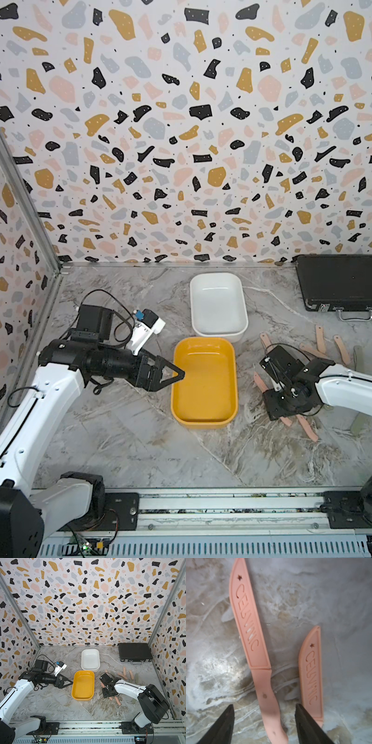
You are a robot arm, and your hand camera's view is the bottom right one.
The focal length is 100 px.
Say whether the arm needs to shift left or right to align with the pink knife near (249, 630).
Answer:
The answer is left.
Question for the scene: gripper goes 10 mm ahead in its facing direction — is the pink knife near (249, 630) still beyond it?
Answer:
yes
